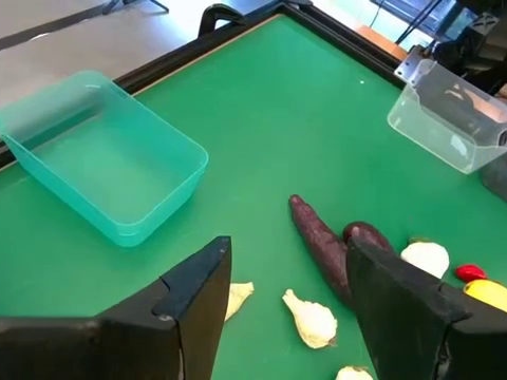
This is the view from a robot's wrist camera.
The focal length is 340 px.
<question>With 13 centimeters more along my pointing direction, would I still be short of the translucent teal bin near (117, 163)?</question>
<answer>yes</answer>
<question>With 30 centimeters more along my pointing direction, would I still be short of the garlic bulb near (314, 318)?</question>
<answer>no</answer>
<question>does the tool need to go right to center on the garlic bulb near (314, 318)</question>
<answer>yes</answer>
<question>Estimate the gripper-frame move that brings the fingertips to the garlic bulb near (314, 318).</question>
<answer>The TCP reaches the garlic bulb near (314, 318) after a tool-frame translation of 46 millimeters right, 179 millimeters down and 182 millimeters forward.</answer>
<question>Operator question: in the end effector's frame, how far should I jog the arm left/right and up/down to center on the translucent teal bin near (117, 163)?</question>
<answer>Aligning the claw with the translucent teal bin near (117, 163) in the gripper's frame takes 175 millimeters left and 48 millimeters down.</answer>
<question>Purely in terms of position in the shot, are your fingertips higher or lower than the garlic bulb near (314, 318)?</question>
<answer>In the shot, the fingertips appear higher than the garlic bulb near (314, 318).</answer>
